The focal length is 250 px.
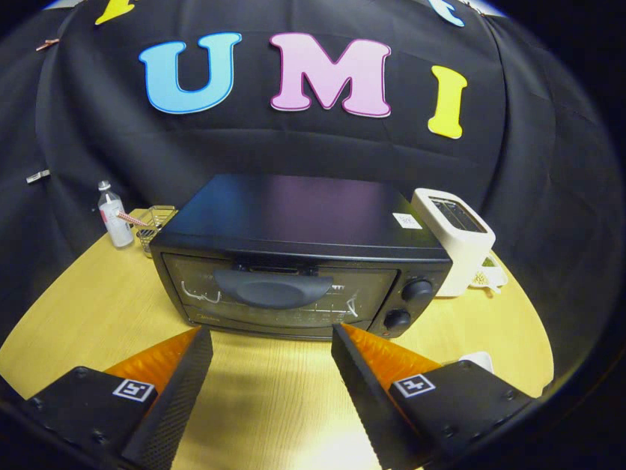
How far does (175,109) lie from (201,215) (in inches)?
26.06

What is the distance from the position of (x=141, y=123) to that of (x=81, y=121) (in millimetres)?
282

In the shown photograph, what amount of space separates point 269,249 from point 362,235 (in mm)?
98

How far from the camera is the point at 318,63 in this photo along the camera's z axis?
1.950 ft

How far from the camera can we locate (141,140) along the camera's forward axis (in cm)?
63.8

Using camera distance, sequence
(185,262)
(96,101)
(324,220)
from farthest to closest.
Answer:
(96,101), (324,220), (185,262)

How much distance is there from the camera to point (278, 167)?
2.594 ft

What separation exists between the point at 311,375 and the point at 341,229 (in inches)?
8.44

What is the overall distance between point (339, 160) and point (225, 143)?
0.39 m

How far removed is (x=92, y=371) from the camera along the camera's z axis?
0.173ft

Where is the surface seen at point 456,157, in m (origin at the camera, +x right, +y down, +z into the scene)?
(0.586, -0.341, 0.810)

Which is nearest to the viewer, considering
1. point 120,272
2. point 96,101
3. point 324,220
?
point 324,220

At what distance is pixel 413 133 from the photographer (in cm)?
75.0

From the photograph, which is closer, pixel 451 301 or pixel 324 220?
pixel 324 220

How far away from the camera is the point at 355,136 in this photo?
74.8 cm

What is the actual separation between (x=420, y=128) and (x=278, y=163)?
0.53 meters

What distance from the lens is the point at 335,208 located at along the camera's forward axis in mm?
306

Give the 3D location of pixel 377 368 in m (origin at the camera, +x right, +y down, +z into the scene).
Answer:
(0.033, 0.071, 0.097)

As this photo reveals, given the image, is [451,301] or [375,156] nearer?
[451,301]

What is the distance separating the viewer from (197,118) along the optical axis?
25.88 inches

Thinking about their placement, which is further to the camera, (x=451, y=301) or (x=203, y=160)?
(x=203, y=160)

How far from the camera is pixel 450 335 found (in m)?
0.33

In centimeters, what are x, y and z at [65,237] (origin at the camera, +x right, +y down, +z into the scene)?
(-97.0, 1.6, 60.2)
